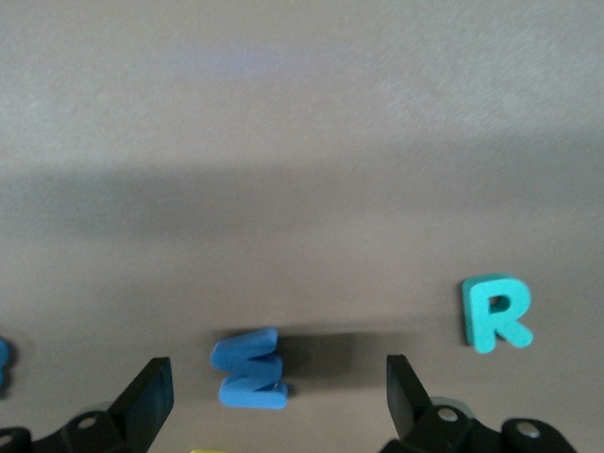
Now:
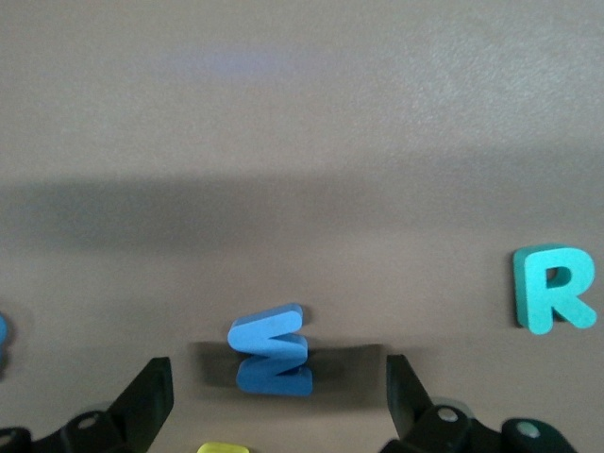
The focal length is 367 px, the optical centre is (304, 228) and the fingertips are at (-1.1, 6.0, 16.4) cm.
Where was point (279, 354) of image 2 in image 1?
[257, 373]
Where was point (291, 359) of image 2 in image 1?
[268, 376]
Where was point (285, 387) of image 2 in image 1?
[262, 401]
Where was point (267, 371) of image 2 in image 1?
[247, 387]
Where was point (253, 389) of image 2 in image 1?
[234, 404]
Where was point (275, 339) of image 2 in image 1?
[253, 359]
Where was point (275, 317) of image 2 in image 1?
[253, 340]
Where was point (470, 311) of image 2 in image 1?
[425, 332]
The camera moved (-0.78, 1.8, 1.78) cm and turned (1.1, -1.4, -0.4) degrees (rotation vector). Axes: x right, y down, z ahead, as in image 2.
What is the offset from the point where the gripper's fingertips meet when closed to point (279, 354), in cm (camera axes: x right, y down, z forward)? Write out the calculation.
In image 1: (257, 373)
Lens distortion: small
Corrected for the turn = (257, 373) rotated by (-1.1, 1.4, 0.4) degrees = (265, 380)
Disparity in y = 380 - 354 = 26 px
Pixels from centre = 380 - 228 = 152 px
Depth = (focal length * move down - pixels from centre * move ahead) / disparity = (367 * 1.8 - 152 * 1.78) / 26 = (660.6 - 270.56) / 26 = 390.04 / 26 = 15.0 cm
Right of the camera = (x - centre x) * depth / focal length = (279 - 304) * 15.0 / 367 = -1.0 cm
Down from the camera = (y - centre y) * depth / focal length = (354 - 228) * 15.0 / 367 = 5.1 cm
Offset = (right, down, depth) - fingertips = (-1.0, 5.1, 15.0) - (-1.1, 6.0, 16.4) = (0.1, -0.9, -1.4) cm
Between the fingers? yes
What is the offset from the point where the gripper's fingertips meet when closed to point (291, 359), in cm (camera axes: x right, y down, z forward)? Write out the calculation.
In image 1: (268, 376)
Lens distortion: small
Corrected for the turn = (268, 376) rotated by (-1.1, 1.4, 0.4) degrees = (276, 384)
Disparity in y = 384 - 359 = 25 px
Pixels from centre = 384 - 228 = 156 px
Depth = (focal length * move down - pixels from centre * move ahead) / disparity = (367 * 1.8 - 156 * 1.78) / 25 = (660.6 - 277.68) / 25 = 382.92 / 25 = 15.3 cm
Right of the camera = (x - centre x) * depth / focal length = (291 - 304) * 15.3 / 367 = -0.5 cm
Down from the camera = (y - centre y) * depth / focal length = (359 - 228) * 15.3 / 367 = 5.5 cm
Offset = (right, down, depth) - fingertips = (-0.5, 5.5, 15.3) - (-1.1, 6.0, 16.4) = (0.6, -0.5, -1.1) cm
Between the fingers? yes
